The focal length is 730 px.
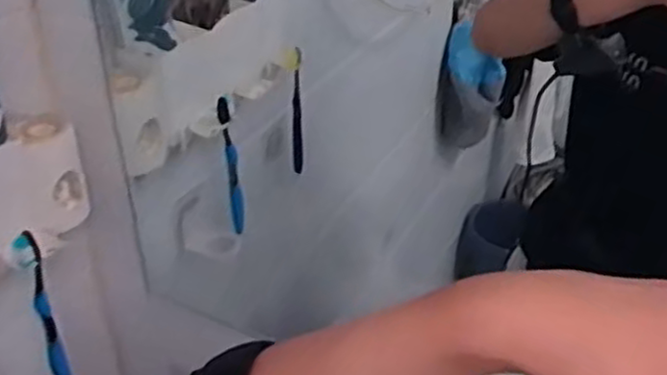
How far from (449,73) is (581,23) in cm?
113.4

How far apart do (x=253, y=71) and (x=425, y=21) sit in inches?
29.23

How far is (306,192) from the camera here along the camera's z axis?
55.77 inches

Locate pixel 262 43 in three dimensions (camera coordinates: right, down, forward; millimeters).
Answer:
(-82, -170, 877)

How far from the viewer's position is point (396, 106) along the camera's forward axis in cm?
160.1

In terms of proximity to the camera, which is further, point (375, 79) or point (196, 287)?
point (375, 79)

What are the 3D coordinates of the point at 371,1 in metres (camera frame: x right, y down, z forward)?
(0.070, -0.337, 1.316)

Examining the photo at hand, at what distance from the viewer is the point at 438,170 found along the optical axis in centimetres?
207.6

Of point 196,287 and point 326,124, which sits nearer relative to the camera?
point 196,287

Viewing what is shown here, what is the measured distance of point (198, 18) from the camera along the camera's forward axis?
82.1 cm

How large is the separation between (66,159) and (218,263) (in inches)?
16.70

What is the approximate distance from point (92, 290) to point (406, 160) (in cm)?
107.9

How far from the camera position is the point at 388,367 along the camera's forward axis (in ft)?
0.86

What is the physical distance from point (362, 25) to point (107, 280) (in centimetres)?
69.2

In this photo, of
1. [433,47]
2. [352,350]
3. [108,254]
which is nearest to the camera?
[352,350]

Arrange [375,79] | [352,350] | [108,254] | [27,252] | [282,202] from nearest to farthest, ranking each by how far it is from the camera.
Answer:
[352,350], [27,252], [108,254], [282,202], [375,79]

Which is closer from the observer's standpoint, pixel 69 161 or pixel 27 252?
pixel 27 252

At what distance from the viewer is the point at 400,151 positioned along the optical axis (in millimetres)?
1746

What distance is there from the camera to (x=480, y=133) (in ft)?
6.33

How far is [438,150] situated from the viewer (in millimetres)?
2017

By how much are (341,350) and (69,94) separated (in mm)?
547

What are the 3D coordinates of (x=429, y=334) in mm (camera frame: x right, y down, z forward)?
(34, 51, 255)

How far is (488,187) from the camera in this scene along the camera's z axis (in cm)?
247.8
